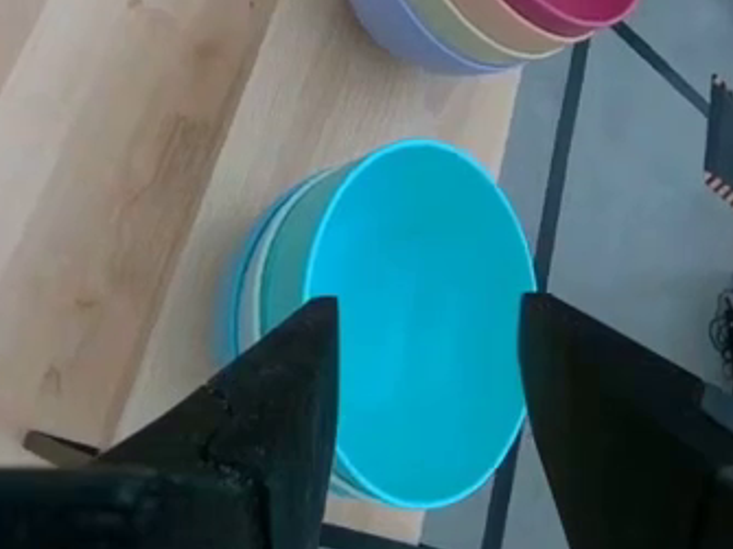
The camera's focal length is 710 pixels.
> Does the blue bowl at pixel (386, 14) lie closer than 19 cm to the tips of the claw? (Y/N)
N
